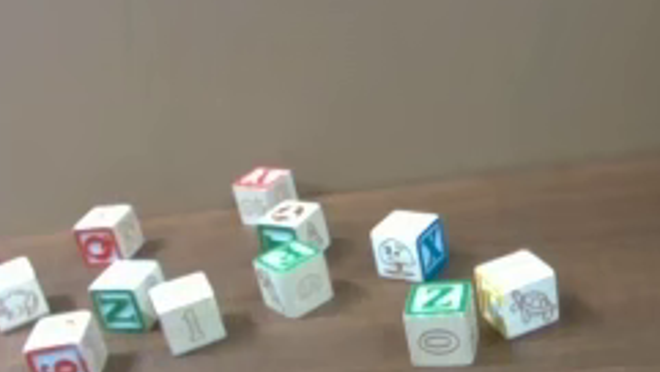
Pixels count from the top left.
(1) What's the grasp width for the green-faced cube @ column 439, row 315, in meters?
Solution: approximately 0.04 meters
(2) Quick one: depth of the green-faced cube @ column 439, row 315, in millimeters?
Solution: approximately 422 millimeters
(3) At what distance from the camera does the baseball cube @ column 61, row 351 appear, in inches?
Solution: approximately 18 inches
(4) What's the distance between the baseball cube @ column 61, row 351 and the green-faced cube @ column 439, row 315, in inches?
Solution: approximately 8 inches
